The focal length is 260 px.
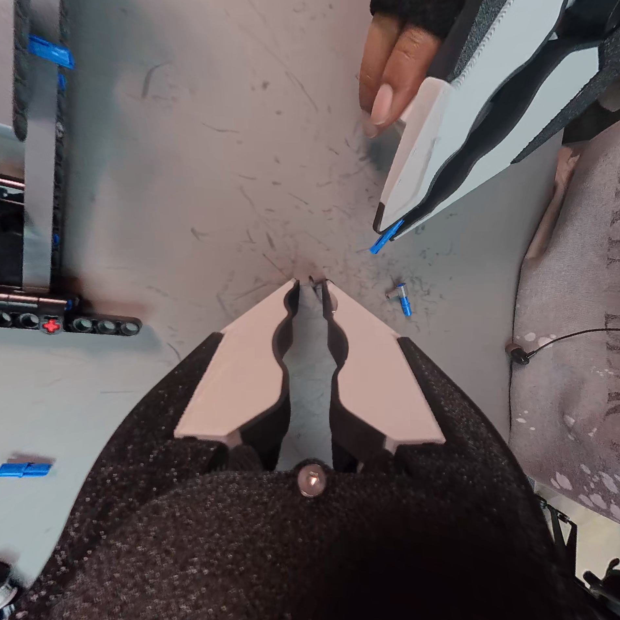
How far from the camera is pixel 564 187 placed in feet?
0.784

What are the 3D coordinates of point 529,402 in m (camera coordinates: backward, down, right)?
(-0.237, 0.084, 0.200)

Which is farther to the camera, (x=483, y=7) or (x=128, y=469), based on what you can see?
(x=483, y=7)

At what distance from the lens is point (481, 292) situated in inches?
8.68

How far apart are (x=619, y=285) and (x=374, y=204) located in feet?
0.629

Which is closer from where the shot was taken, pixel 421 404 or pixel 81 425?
pixel 421 404

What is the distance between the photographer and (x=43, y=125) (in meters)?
0.094

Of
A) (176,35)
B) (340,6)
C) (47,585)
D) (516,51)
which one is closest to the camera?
(47,585)

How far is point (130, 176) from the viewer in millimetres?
119

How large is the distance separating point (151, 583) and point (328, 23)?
0.228 meters

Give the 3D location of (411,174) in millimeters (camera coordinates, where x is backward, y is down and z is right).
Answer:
(-119, -61, 46)

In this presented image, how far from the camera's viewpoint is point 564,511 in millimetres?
1812

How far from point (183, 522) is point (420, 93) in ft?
0.499

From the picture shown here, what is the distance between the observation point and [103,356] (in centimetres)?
12.2

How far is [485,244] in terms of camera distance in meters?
0.216

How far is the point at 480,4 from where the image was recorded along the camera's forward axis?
8.1cm

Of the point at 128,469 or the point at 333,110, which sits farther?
the point at 333,110

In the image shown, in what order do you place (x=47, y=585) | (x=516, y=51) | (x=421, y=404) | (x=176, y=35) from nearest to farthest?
(x=47, y=585), (x=421, y=404), (x=516, y=51), (x=176, y=35)

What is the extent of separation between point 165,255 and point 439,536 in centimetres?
14.0

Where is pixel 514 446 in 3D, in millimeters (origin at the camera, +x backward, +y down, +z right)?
(-258, 135, 202)

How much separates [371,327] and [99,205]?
5.02 inches

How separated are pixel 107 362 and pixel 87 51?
0.131 m

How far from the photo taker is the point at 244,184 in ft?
0.453
